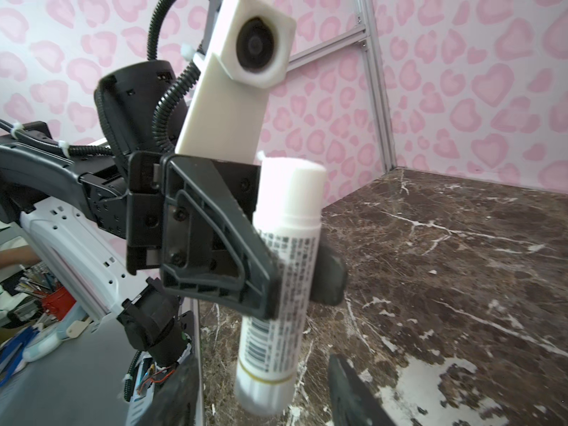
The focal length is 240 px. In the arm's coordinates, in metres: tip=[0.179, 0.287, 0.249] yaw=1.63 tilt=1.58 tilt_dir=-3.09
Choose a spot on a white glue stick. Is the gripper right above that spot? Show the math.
White glue stick: at (286, 218)
Going straight down, the gripper lands at: (259, 350)
Offset right in the picture ≈ 0.027 m
Offset up in the picture ≈ 0.007 m
Picture right, in the arm's axes = (cos(yaw), sin(yaw)) = (cos(1.63), sin(1.63)) = (-0.059, 0.998)
Picture up, in the arm's axes = (-sin(yaw), cos(yaw)) = (-0.998, -0.059)
Move = offset right · picture right + offset up · picture up = 0.027 · (-0.059, 0.998) + 0.007 · (-0.998, -0.059) = (-0.009, 0.027) m
New position = tip + move = (0.179, 0.287) + (-0.009, 0.027) = (0.170, 0.314) m
Distance to move = √((-0.009)² + 0.027²) = 0.028 m
Lined up (within 0.02 m)? 0.028 ≥ 0.02, so no
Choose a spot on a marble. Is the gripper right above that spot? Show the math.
Marble: at (466, 326)
Going straight down, the gripper lands at: (259, 350)
Offset right in the picture ≈ 0.185 m
Offset up in the picture ≈ 0.151 m
Picture right, in the arm's axes = (cos(yaw), sin(yaw)) = (cos(1.63), sin(1.63)) = (-0.059, 0.998)
Picture up, in the arm's axes = (-sin(yaw), cos(yaw)) = (-0.998, -0.059)
Move = offset right · picture right + offset up · picture up = 0.185 · (-0.059, 0.998) + 0.151 · (-0.998, -0.059) = (-0.162, 0.176) m
New position = tip + move = (0.179, 0.287) + (-0.162, 0.176) = (0.017, 0.463) m
Distance to move = √((-0.162)² + 0.176²) = 0.239 m
Lined up (within 0.02 m)? 0.239 ≥ 0.02, so no
